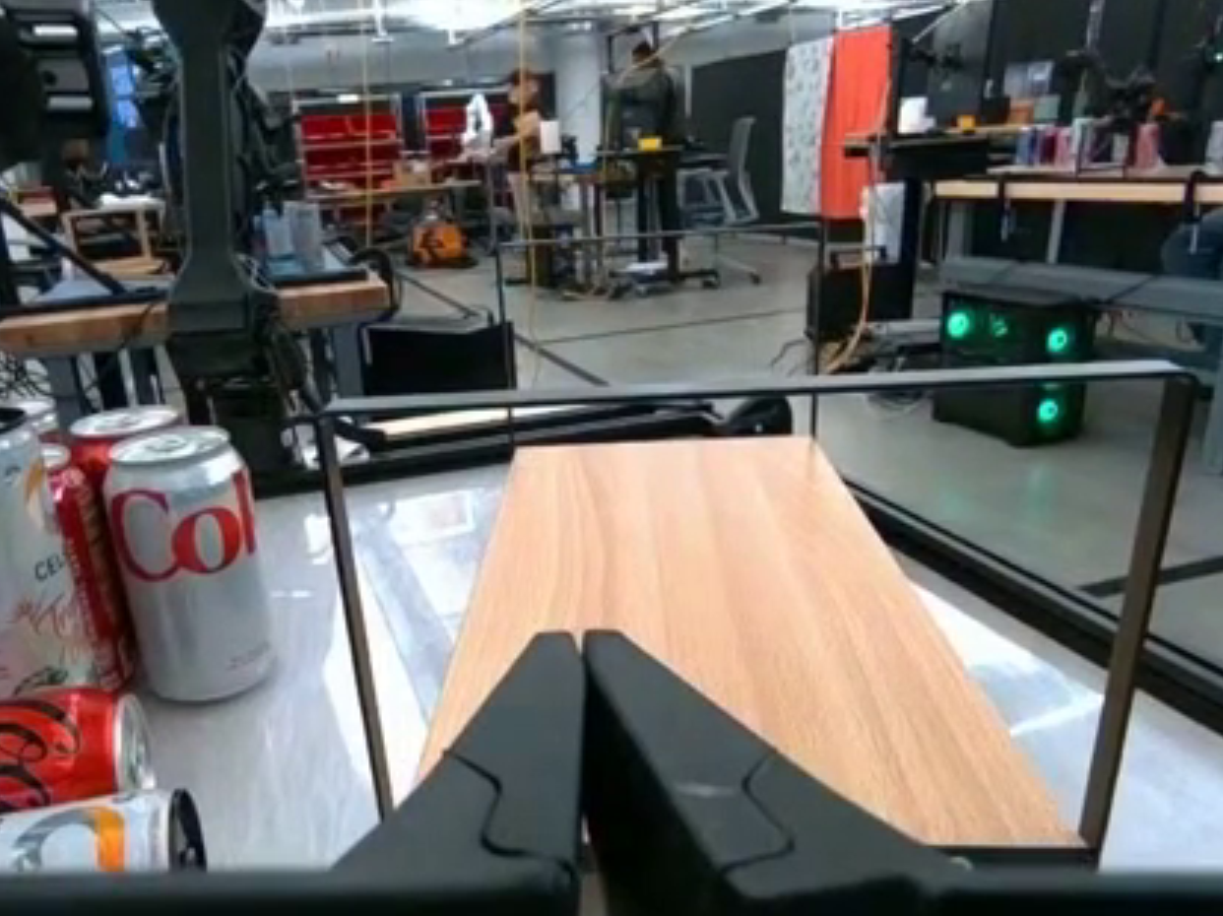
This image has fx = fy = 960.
The pale can at <178, 494> measures 0.061m across.
Physically, the pale can at <178, 494> is about 0.129m in length.
The long pale plank at <698, 545> appears at a camera distance of 0.464m.
